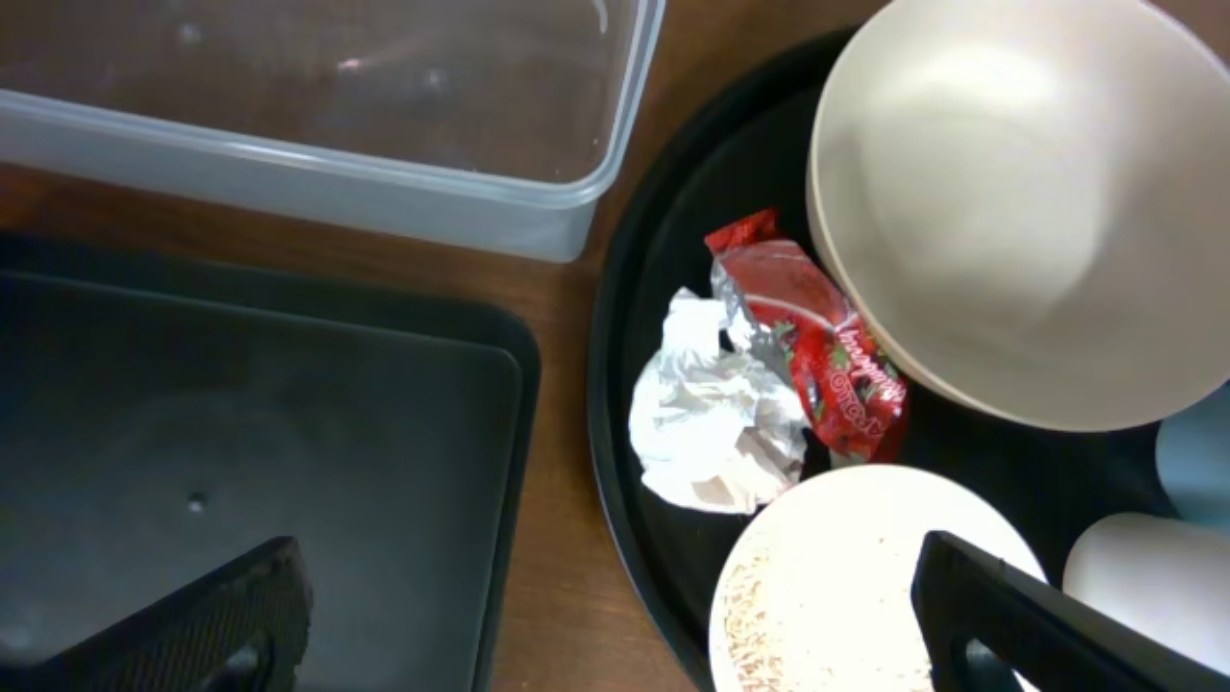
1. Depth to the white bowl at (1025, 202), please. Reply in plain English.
It's roughly 30.6 cm from the lens.
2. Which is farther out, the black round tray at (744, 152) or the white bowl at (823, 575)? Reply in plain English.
The black round tray, I'd say.
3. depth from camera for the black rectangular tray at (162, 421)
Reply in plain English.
I'd say 26.0 cm.
